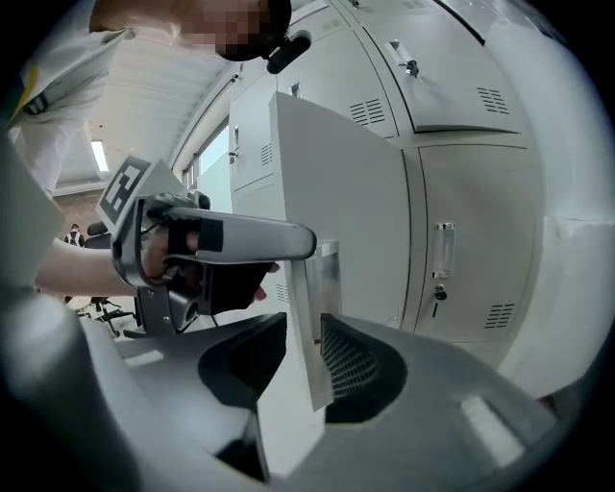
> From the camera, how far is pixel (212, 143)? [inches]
About 78.2 in.
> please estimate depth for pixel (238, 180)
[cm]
About 48.1 cm.
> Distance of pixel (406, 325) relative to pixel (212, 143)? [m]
About 3.207 m.
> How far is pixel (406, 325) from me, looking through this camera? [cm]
About 27.3 cm.
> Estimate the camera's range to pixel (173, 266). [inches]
About 3.5 in.
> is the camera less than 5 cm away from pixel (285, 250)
No.
